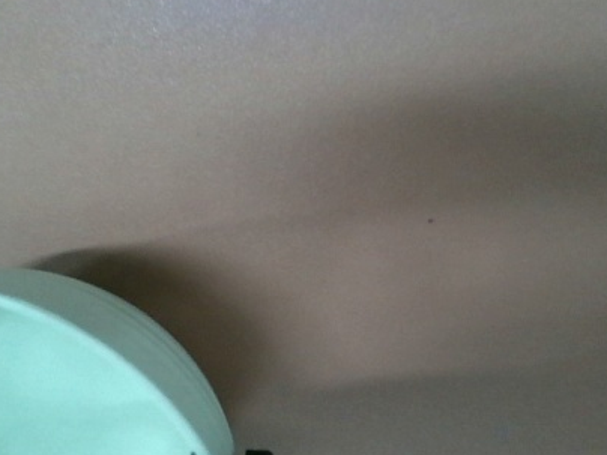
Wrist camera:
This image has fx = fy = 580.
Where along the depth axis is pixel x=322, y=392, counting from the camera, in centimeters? 18.1 centimeters
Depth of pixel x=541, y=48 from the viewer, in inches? 5.7 inches
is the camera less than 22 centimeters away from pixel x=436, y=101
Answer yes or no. Yes
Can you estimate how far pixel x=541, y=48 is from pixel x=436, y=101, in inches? 1.0 inches
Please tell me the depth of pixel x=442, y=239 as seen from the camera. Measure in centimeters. 16.1 centimeters
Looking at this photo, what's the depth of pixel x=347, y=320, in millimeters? 173 millimeters
